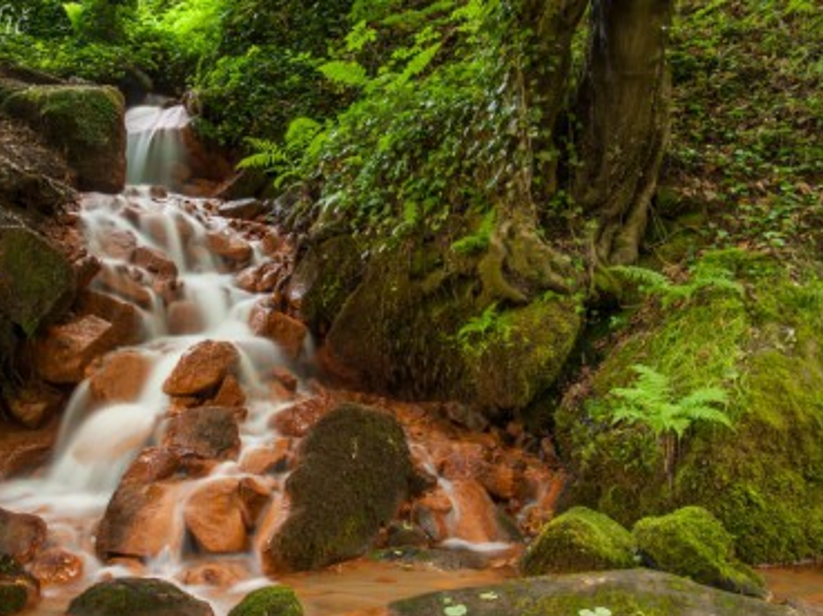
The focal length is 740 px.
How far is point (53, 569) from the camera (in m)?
4.742
